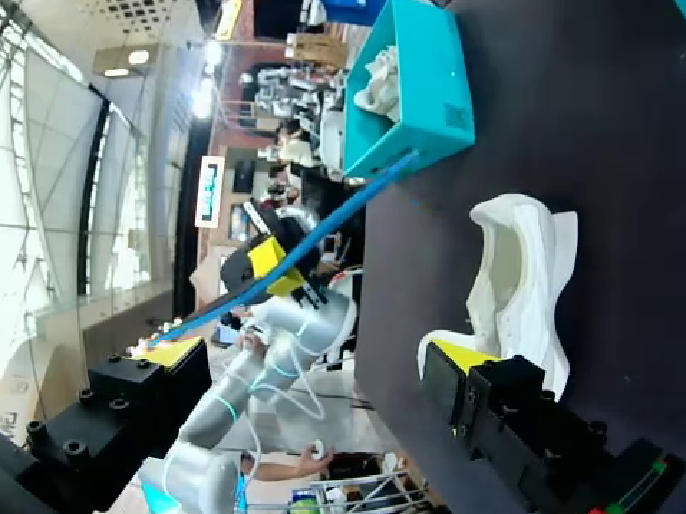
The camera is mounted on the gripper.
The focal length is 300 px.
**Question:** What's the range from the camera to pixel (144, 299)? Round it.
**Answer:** About 250 in

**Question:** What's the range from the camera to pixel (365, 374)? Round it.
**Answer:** About 37 in

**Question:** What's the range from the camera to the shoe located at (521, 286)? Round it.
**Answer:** About 10 in

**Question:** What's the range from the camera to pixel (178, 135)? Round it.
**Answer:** About 238 in

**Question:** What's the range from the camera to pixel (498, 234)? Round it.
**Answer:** About 12 in

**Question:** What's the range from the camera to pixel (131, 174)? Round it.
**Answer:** About 222 in

